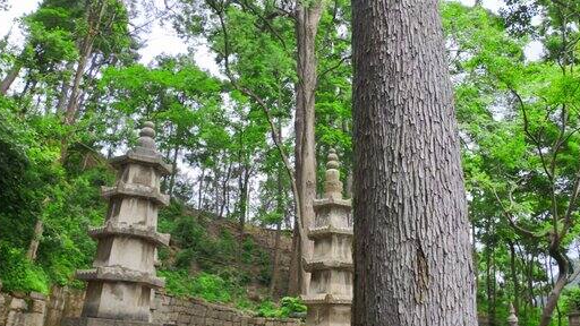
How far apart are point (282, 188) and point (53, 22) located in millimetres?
14088

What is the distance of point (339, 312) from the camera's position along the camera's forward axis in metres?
8.13

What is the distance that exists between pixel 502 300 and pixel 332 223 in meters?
25.4

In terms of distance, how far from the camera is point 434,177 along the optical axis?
2.86 metres

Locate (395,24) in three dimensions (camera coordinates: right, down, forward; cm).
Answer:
(66, -87, 319)

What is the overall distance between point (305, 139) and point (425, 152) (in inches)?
538

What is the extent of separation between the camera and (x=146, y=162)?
318 inches

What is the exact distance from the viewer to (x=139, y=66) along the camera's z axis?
20.1m

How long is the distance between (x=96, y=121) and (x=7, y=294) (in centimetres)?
643

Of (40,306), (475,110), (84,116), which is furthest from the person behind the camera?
(84,116)

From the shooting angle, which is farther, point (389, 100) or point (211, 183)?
point (211, 183)

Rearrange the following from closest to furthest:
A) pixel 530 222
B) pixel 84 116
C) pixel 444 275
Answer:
1. pixel 444 275
2. pixel 84 116
3. pixel 530 222

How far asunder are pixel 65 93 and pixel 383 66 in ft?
65.6

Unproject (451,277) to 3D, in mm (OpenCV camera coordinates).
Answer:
(859, 611, 2687)

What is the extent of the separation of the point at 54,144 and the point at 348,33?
11.3 m

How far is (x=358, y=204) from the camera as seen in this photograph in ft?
9.68

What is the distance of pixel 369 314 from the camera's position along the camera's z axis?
2674 mm

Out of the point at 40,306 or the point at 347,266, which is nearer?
the point at 347,266

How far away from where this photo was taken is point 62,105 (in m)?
18.4

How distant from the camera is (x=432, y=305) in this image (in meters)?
2.60

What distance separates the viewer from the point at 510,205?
10.9 metres

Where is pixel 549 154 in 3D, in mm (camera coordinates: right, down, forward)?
(7316, -239, 14068)

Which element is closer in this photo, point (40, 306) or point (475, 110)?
point (40, 306)
